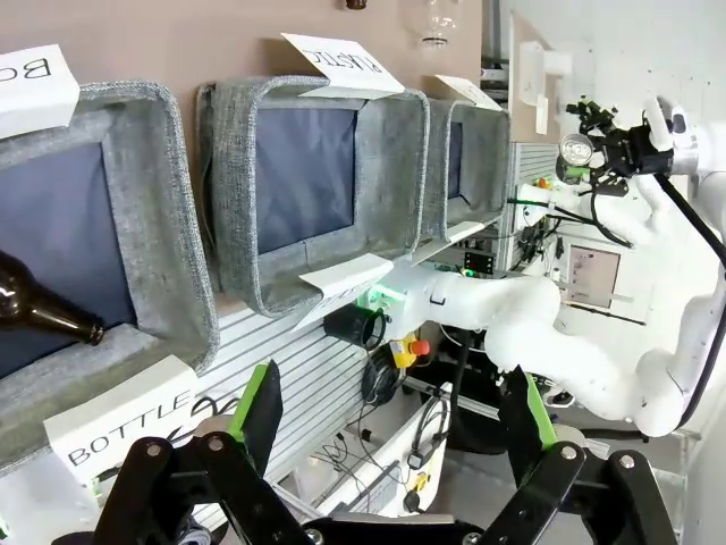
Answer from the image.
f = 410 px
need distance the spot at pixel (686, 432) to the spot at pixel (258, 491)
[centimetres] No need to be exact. ~408 centimeters
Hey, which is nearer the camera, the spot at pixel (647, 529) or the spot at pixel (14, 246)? the spot at pixel (647, 529)
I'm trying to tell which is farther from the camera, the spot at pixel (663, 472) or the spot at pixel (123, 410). the spot at pixel (663, 472)
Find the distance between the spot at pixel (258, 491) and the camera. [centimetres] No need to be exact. ~8 centimeters
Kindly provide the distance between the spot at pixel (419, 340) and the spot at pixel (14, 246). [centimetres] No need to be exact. ~94 centimeters
